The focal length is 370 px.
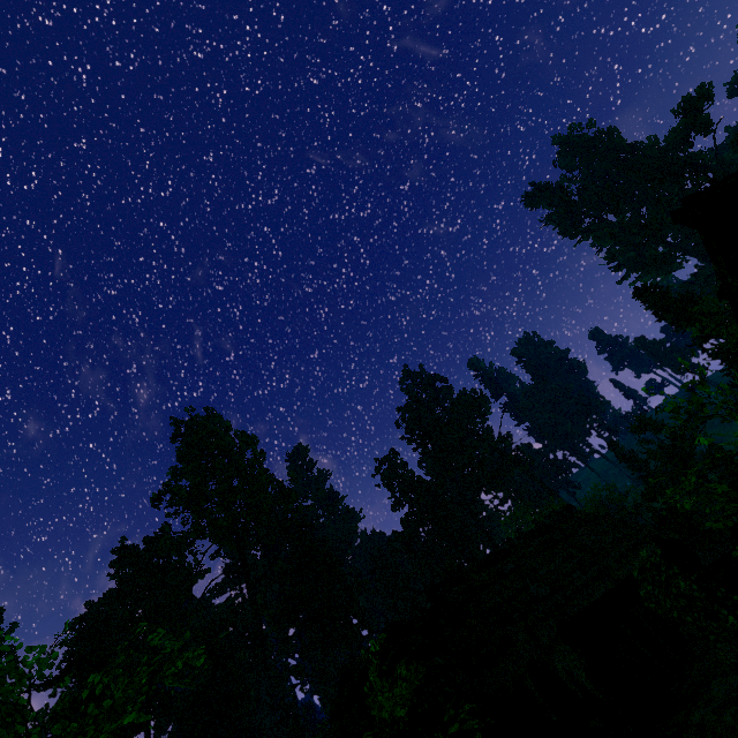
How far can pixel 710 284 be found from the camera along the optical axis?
234ft

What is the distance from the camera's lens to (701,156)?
208ft

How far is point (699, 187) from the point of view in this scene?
6544 cm

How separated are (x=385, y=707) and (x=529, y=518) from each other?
24.2 m

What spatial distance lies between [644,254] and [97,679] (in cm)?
9721

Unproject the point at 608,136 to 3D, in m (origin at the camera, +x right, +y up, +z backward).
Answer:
(48.07, 46.68, -74.12)

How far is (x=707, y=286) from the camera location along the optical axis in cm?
7200

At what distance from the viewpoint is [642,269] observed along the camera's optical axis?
73562 mm

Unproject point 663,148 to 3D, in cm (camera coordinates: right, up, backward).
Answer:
(5374, 4028, -6731)

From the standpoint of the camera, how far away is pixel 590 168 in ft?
261

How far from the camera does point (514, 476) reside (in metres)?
74.4

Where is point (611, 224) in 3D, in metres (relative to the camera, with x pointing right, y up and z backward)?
(49.13, 29.29, -74.69)

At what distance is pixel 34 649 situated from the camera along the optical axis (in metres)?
16.0

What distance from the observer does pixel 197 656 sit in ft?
56.6
